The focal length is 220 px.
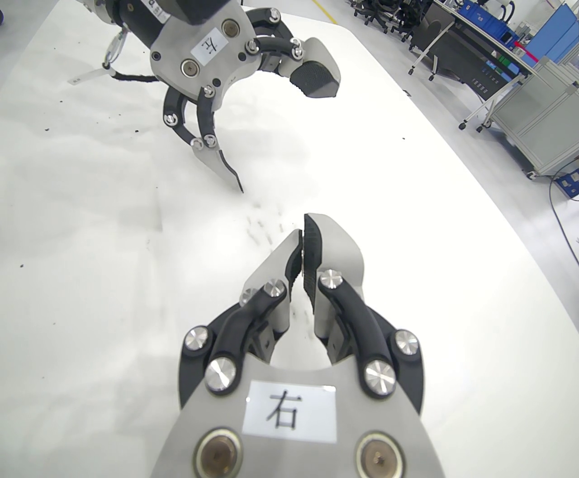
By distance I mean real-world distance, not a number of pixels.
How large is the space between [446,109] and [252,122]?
118.41 inches

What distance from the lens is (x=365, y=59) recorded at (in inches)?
17.48

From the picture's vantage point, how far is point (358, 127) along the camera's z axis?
0.306 m

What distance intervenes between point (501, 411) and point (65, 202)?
39.8 cm

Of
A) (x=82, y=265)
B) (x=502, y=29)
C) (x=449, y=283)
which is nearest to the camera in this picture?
(x=82, y=265)

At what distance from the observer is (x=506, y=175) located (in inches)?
78.26

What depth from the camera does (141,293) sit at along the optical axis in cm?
14.0

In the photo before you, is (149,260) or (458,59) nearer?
(149,260)

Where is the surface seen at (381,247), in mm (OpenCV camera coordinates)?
(85, 19, 210)

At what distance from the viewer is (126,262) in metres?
0.147

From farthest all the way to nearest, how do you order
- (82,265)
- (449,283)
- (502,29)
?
(502,29) > (449,283) > (82,265)

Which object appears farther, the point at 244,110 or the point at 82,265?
the point at 244,110

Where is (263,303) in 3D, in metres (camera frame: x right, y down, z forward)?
(-0.011, 0.028, 0.078)

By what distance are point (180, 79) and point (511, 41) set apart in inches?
129.07

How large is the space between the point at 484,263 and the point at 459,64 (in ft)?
10.495

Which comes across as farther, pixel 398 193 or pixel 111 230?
pixel 398 193

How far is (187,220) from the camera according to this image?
0.174 metres

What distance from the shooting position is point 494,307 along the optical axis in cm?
21.0

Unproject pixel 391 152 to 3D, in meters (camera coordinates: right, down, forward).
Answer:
(0.133, -0.104, 0.296)

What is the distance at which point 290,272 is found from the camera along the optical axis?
0.097 m

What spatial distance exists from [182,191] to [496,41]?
10.162 ft

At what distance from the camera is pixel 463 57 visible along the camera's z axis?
7.274 ft

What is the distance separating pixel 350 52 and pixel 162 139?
1.450 ft
